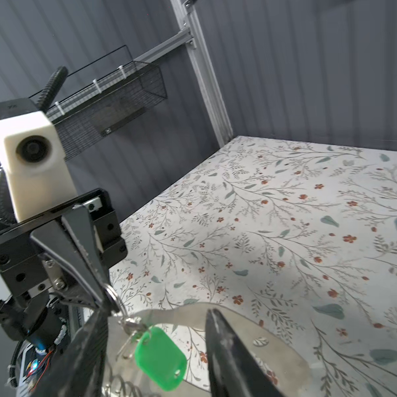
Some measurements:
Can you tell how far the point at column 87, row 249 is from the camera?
about 14.2 cm
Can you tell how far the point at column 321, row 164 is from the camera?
about 57.7 cm
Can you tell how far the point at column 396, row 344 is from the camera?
about 29.6 cm
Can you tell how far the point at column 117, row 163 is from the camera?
about 72.6 cm
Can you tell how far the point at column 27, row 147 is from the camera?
about 12.7 cm
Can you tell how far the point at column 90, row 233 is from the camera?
about 15.2 cm
